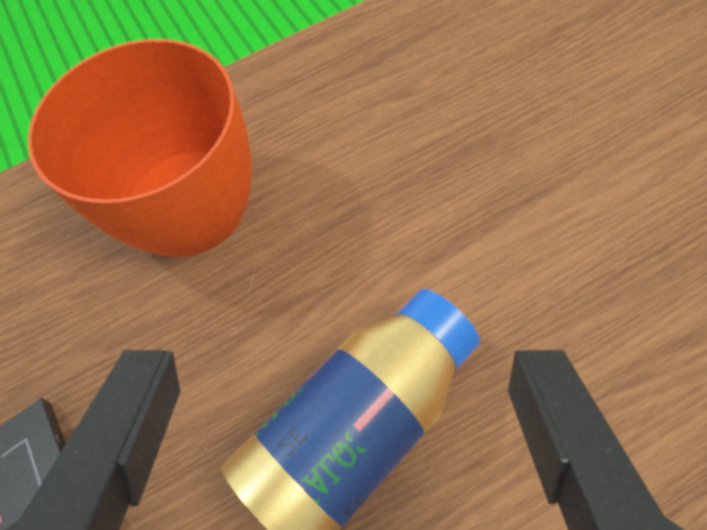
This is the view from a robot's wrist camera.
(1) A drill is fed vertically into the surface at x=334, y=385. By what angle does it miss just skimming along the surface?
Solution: 67°
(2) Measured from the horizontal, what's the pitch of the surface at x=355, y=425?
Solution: 17°
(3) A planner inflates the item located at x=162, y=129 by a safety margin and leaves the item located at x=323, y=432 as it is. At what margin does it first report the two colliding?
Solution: 7.4 centimeters
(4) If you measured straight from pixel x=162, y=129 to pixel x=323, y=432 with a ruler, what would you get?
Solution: 17.1 centimeters
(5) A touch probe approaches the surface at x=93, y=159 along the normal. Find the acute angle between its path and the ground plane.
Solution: 11°
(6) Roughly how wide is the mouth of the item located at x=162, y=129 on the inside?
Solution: 7.7 centimeters
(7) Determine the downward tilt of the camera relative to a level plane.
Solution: 63°
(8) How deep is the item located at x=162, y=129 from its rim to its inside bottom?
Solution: 6.0 centimeters
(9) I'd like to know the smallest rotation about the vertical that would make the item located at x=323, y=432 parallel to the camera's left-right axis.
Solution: 46°
